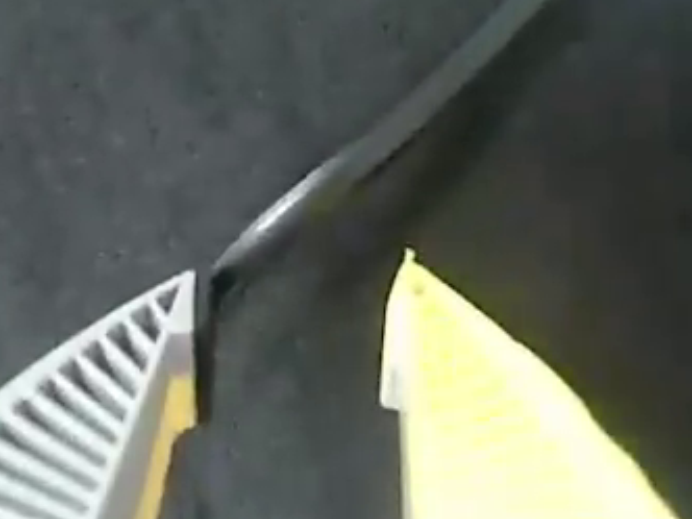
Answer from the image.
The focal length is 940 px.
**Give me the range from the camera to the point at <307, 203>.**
About 12.1 cm.

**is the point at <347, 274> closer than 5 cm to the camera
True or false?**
False.

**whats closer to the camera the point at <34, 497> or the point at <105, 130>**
The point at <34, 497>.

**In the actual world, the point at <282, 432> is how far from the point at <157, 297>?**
About 2.5 cm.

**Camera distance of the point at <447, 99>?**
About 11.5 cm.

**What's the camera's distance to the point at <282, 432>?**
About 12.6 cm.

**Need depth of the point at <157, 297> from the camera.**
About 11.7 cm.

